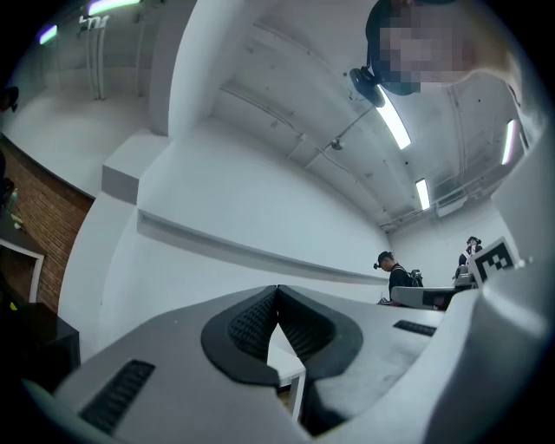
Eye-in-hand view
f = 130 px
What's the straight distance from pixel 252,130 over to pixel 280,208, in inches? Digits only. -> 52.7
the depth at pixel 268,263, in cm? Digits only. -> 134.5
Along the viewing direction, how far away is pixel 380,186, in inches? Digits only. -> 101.6
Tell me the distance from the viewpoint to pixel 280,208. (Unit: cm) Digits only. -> 152.8
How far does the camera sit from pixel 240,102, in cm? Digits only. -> 139.9
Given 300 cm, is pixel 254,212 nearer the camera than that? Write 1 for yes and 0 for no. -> 1
